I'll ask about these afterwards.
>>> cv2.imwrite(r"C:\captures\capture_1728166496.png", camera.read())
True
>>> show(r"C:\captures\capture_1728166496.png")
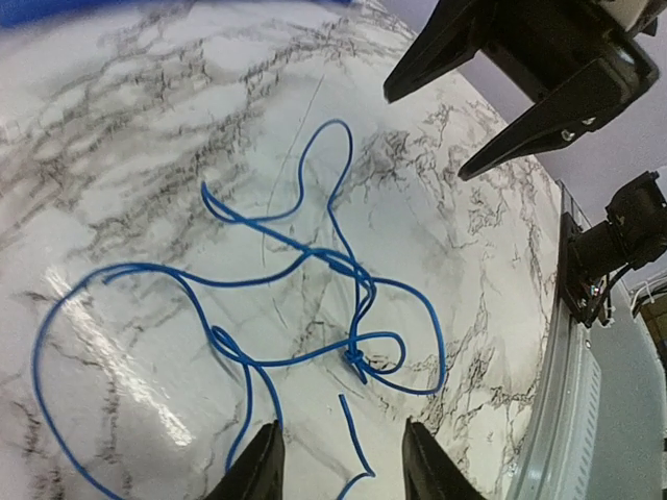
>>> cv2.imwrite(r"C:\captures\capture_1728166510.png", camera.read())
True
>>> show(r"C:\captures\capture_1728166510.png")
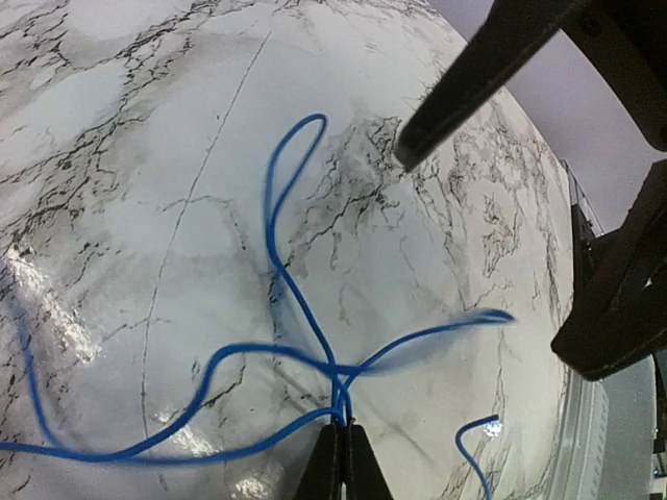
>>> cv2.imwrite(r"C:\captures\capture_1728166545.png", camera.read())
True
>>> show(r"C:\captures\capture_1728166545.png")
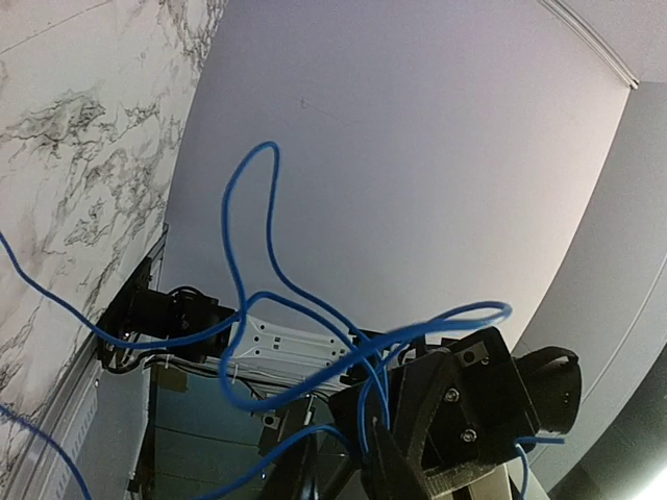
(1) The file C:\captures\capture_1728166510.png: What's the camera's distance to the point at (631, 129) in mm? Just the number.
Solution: 369
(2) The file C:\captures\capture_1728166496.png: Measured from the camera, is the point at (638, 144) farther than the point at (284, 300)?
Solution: Yes
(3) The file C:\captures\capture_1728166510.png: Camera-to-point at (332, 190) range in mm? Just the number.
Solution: 138
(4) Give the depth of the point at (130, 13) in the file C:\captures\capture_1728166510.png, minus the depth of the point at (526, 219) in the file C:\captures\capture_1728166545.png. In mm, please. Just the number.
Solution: -641
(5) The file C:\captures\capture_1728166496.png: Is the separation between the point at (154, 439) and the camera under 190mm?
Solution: Yes
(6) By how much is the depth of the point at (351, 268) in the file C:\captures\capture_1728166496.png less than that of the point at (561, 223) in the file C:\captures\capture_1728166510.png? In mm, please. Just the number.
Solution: 129
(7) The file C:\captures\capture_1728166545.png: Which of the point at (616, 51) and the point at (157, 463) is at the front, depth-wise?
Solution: point at (616, 51)
